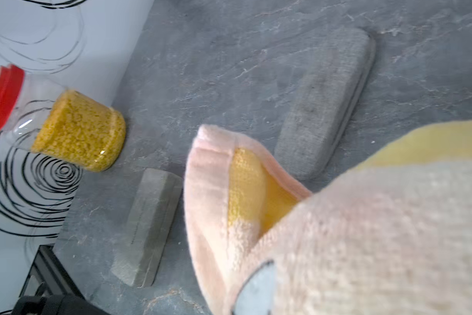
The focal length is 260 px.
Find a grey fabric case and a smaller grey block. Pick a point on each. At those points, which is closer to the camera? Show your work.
Grey fabric case: pixel (327, 104), depth ≈ 26.4 cm
Smaller grey block: pixel (148, 227), depth ≈ 37.4 cm
Compare the depths: 26.4 < 37.4
Closer: grey fabric case
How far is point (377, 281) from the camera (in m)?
0.050
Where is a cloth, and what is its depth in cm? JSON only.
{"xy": [416, 291], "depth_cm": 4.8}
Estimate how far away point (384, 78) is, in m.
0.273
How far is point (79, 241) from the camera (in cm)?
54.9
